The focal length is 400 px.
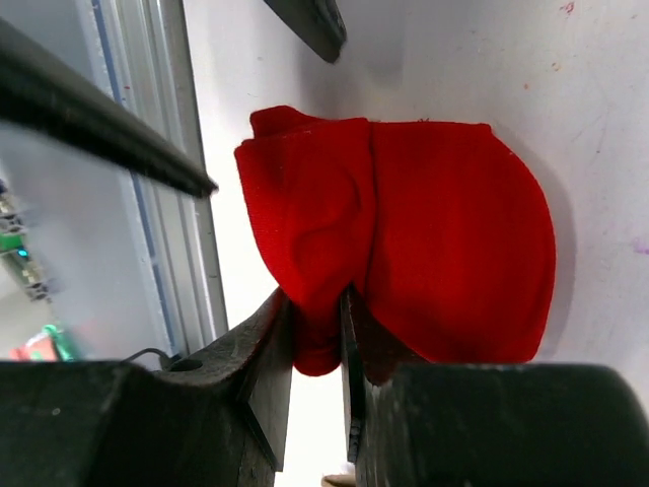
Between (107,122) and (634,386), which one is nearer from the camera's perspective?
(107,122)

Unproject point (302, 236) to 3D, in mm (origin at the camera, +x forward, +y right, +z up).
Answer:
(117, -9, 1)

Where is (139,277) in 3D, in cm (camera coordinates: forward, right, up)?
(31.6, -15.4, -2.9)

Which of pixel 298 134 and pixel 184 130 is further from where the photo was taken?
pixel 184 130

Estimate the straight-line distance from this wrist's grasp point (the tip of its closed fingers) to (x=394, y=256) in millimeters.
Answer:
37

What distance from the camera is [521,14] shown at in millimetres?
94

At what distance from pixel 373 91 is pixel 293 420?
19.2 cm

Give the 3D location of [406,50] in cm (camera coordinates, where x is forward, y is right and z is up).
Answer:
(11.6, 2.1, 5.6)

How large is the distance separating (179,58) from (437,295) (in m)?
0.164

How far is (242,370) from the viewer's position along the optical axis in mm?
72

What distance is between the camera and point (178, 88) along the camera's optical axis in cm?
19.9

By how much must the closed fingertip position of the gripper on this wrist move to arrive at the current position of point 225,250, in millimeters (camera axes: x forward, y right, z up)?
(74, -54, 14)

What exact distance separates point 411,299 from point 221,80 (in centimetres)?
12.6

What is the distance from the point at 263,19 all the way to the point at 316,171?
2.91 inches

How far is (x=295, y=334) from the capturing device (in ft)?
0.426

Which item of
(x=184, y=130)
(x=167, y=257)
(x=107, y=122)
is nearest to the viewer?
(x=107, y=122)

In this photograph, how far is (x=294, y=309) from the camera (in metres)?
0.125

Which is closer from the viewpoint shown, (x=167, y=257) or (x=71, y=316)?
(x=167, y=257)

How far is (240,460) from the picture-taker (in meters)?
0.069

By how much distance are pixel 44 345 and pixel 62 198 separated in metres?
0.409

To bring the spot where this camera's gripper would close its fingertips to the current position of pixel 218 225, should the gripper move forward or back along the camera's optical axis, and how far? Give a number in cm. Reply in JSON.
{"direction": "forward", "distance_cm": 7.0}

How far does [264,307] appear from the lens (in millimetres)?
115

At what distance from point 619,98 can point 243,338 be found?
0.100 meters

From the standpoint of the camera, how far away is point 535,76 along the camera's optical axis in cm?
9.6

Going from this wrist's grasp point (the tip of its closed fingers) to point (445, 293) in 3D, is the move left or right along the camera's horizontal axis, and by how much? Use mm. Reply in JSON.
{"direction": "right", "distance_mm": 39}

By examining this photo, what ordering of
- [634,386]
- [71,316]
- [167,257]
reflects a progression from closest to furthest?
[634,386] → [167,257] → [71,316]

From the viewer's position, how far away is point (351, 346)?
88 mm
